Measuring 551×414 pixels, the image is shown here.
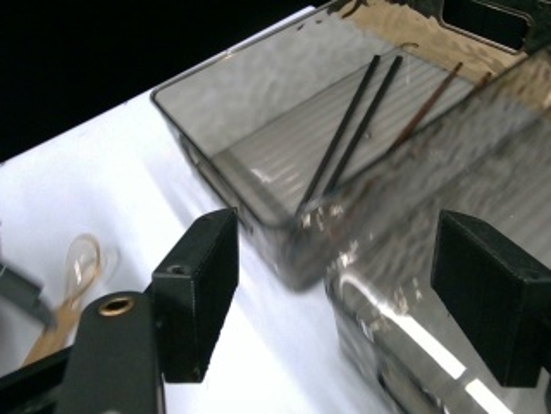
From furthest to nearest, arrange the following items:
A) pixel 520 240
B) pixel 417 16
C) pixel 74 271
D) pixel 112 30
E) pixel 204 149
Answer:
1. pixel 112 30
2. pixel 417 16
3. pixel 204 149
4. pixel 74 271
5. pixel 520 240

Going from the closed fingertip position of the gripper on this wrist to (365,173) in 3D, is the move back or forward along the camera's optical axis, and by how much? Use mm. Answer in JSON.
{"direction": "forward", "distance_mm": 72}

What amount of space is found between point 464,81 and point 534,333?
312 millimetres

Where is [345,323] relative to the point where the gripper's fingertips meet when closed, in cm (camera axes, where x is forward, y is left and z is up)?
(4.0, -1.3, -3.9)

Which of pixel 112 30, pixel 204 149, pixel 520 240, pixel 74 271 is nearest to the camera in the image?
pixel 520 240

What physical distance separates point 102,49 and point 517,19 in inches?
16.30

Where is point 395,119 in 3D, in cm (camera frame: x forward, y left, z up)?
(31.0, -10.1, 7.3)

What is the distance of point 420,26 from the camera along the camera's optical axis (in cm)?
35.1

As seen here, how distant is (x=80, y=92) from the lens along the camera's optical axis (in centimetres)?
43.6

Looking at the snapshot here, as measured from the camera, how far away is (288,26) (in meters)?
0.291

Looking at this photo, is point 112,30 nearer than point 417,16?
No

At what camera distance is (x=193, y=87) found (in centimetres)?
27.7

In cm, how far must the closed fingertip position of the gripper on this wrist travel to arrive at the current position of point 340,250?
11.1

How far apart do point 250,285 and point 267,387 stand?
63 millimetres

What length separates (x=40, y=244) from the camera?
0.300 m

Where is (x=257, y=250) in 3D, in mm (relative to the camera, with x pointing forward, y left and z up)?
(256, 12, -30)

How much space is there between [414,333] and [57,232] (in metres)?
0.274

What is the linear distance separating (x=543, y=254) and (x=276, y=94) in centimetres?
23.1

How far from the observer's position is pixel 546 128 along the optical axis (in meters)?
0.206

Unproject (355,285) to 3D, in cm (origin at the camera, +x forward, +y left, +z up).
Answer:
(16.2, -3.5, -3.4)

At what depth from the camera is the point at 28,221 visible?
318 millimetres

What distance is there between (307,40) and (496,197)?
19.1 centimetres

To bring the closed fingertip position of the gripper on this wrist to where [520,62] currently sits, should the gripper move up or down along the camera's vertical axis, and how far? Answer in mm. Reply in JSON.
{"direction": "up", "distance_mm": 94}

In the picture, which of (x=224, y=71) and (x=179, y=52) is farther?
(x=179, y=52)

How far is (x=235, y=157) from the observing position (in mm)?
318

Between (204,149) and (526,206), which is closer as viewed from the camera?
(526,206)

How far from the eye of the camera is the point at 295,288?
0.229 m
